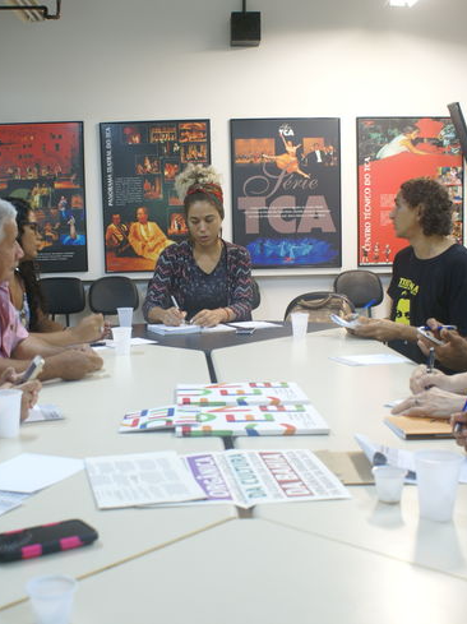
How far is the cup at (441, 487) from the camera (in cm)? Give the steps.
Endpoints: (439, 451), (432, 521)
Actual span ≈ 9.8 cm
Span in pixels = √((439 - 432)² + (521 - 451)²) = 70 px
Focal length ≈ 700 px
Depth = focal length × actual span / span in pixels = 700 × 9.8 / 70 = 98.0 cm
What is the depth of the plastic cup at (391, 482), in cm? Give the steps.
Endpoints: (389, 465), (389, 504)
Actual span ≈ 5.8 cm
Span in pixels = 504 - 465 = 39 px
Depth = focal length × actual span / span in pixels = 700 × 5.8 / 39 = 104.1 cm
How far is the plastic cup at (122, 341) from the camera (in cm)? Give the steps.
Endpoints: (121, 326), (121, 355)
Actual span ≈ 9.7 cm
Span in pixels = 355 - 326 = 29 px
Depth = focal length × actual span / span in pixels = 700 × 9.7 / 29 = 234.1 cm
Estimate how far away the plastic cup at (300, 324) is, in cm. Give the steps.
Endpoints: (299, 311), (299, 338)
Actual span ≈ 9.9 cm
Span in pixels = 338 - 311 = 27 px
Depth = focal length × actual span / span in pixels = 700 × 9.9 / 27 = 256.7 cm
